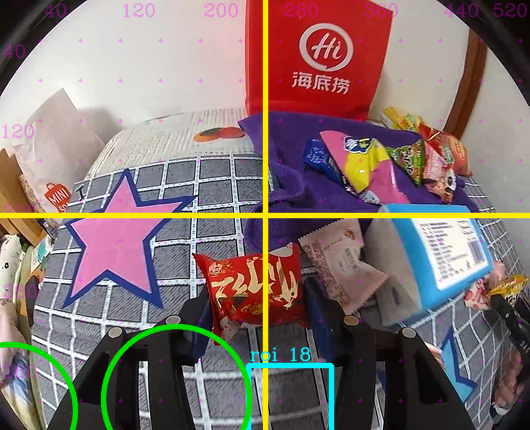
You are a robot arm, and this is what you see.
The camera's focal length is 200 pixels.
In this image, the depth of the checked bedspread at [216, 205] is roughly 20cm.
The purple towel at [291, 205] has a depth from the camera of 15cm.
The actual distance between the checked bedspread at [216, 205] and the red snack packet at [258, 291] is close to 13cm.
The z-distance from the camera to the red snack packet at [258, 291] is 9cm.
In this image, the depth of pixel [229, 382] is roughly 11cm.
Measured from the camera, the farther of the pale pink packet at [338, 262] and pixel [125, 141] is pixel [125, 141].
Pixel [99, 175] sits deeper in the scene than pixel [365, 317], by 8cm.
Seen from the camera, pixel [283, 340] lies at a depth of 13cm.
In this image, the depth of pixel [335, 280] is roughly 14cm.
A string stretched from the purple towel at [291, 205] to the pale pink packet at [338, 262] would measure 6cm.
